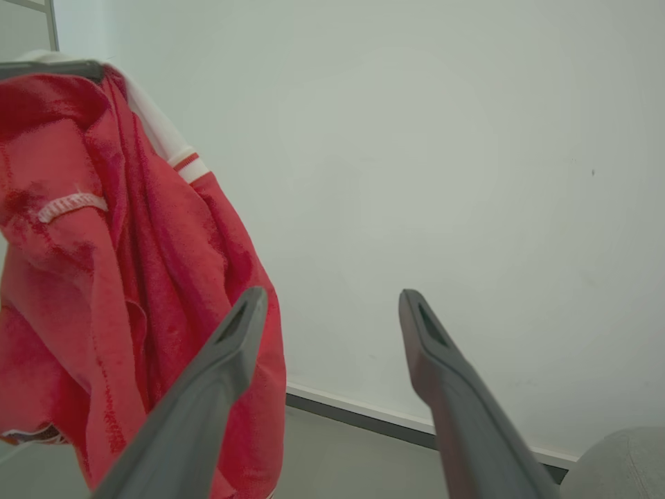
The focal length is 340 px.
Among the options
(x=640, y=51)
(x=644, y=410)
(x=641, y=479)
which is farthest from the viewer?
(x=644, y=410)

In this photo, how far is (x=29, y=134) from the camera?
0.490 feet

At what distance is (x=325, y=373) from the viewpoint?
2.570ft

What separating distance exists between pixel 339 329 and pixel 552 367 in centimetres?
41.6

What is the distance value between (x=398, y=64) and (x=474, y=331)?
0.487 metres

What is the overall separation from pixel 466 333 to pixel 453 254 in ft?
0.513

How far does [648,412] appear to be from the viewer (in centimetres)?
53.4

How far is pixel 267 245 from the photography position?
760 mm

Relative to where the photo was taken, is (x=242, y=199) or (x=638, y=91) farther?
(x=242, y=199)

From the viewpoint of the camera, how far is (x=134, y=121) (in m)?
0.166

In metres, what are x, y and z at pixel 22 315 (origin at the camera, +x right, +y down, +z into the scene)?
(-0.159, 0.034, 0.167)

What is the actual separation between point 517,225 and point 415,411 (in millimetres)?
438

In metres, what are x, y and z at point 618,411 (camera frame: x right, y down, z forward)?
(0.509, 0.285, 0.552)

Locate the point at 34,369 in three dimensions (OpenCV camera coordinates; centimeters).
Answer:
(-15.2, 6.1, 16.4)

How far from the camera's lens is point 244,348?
0.087 m

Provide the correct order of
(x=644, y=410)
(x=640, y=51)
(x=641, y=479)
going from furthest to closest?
(x=644, y=410)
(x=640, y=51)
(x=641, y=479)

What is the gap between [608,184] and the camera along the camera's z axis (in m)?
0.495

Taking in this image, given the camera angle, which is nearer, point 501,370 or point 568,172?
point 568,172

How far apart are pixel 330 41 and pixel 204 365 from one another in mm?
660

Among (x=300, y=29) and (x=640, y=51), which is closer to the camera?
(x=640, y=51)

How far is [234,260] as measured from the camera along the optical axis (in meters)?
0.173

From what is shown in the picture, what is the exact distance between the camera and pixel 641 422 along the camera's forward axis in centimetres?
53.6

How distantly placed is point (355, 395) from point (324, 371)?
9.1 centimetres
